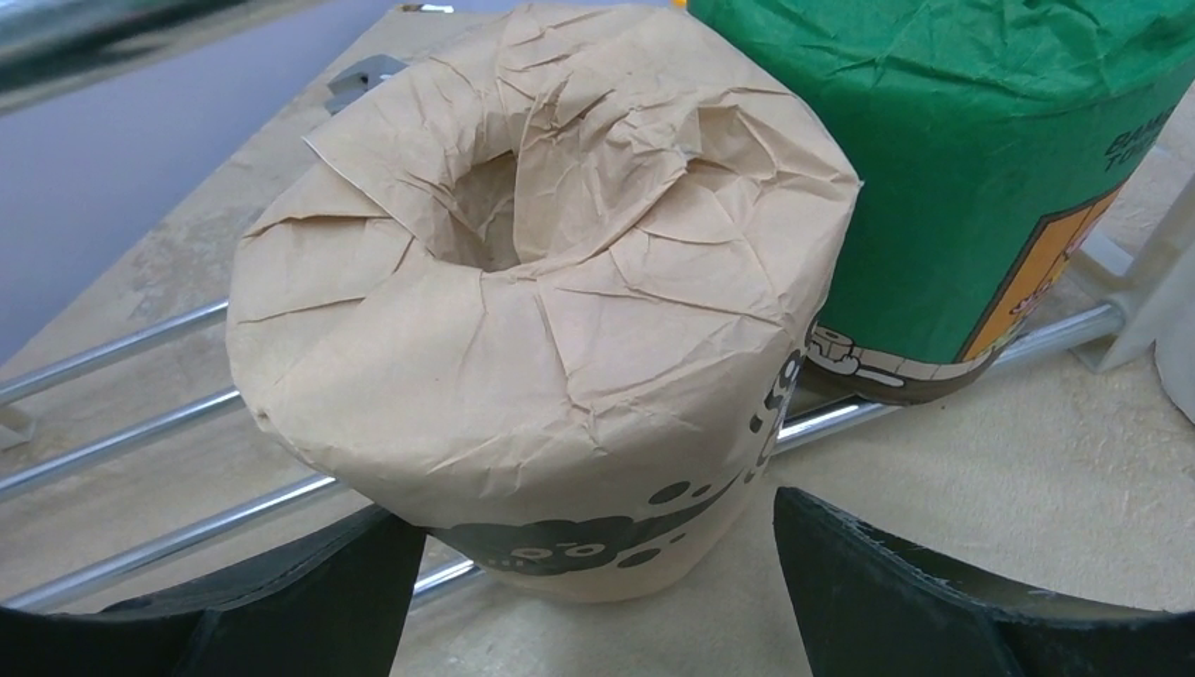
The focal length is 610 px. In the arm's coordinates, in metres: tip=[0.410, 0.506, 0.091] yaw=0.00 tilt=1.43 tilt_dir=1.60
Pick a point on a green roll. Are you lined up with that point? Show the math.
Green roll: pixel (994, 105)
Spot straight below the gripper: (598, 497)
Gap right in the picture ≈ 0.084 m
Gap up in the picture ≈ 0.031 m
Picture right, in the arm's axes = (cos(yaw), sin(yaw)) = (cos(0.00), sin(0.00)) = (1.000, 0.000)
Picture up, in the arm's axes = (-sin(yaw), cos(yaw)) = (0.000, 1.000)
Move = gap right × picture right + gap up × picture up = 0.084 × (1.000, 0.000) + 0.031 × (0.000, 1.000) = (0.084, 0.031) m
Target = tip + move = (0.410, 0.506) + (0.084, 0.031) = (0.494, 0.537) m
Distance to move = √(0.084² + 0.031²) = 0.090 m
Lined up (within 0.02 m)? 0.090 ≥ 0.02, so no
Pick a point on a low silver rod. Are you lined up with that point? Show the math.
Low silver rod: pixel (23, 387)
Spot straight below the gripper: (598, 497)
Gap right in the picture ≈ -0.295 m
Gap up in the picture ≈ 0.110 m
Picture right, in the arm's axes = (cos(yaw), sin(yaw)) = (cos(0.00), sin(0.00)) = (1.000, 0.000)
Picture up, in the arm's axes = (-sin(yaw), cos(yaw)) = (0.000, 1.000)
Move = gap right × picture right + gap up × picture up = -0.295 × (1.000, 0.000) + 0.110 × (0.000, 1.000) = (-0.295, 0.110) m
Target = tip + move = (0.410, 0.506) + (-0.295, 0.110) = (0.115, 0.616) m
Distance to move = √((-0.295)² + 0.110²) = 0.315 m
Lined up (within 0.02 m)? 0.315 ≥ 0.02, so no
